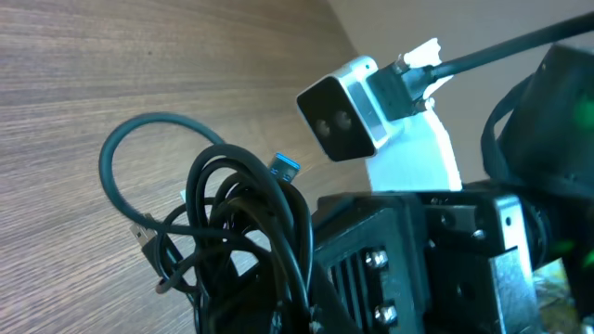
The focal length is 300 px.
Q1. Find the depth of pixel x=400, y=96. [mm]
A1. 123

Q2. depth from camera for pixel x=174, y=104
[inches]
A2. 13.1

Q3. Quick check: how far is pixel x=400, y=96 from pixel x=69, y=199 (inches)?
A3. 9.9

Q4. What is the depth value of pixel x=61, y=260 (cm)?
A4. 21.4

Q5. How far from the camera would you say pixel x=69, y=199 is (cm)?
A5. 23.1

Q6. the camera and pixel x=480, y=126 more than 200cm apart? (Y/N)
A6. N

